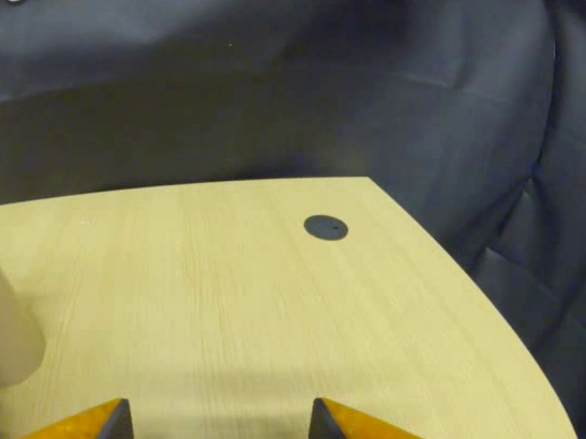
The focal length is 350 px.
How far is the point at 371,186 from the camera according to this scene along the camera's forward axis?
0.563 m

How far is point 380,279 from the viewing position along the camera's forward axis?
1.169ft

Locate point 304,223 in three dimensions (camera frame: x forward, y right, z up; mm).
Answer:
(434, 15, -4)

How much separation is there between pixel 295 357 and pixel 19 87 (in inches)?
18.93

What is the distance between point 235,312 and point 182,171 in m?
0.290

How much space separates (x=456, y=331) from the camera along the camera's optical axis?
0.993 feet

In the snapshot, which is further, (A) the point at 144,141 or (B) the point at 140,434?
(A) the point at 144,141

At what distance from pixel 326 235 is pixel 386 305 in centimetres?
12.9

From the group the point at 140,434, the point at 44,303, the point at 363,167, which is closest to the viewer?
the point at 140,434

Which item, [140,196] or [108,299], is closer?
[108,299]

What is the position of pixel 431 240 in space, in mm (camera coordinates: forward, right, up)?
(446, 185, -23)

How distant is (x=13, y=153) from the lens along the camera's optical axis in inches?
14.91

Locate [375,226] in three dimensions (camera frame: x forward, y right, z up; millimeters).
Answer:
(453, 108, -7)

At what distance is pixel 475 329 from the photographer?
30.8 centimetres

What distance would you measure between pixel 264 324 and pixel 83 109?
0.377 meters

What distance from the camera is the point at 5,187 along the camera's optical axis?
1.319 feet

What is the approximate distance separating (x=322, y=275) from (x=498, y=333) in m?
0.205

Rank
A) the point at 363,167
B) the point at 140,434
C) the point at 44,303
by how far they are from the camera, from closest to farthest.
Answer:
the point at 140,434
the point at 44,303
the point at 363,167

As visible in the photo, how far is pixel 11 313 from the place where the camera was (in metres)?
0.174

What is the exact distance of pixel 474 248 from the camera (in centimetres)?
76.8

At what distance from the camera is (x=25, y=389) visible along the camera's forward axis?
17.3cm

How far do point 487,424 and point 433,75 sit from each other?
0.535 m

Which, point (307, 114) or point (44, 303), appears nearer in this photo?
point (44, 303)
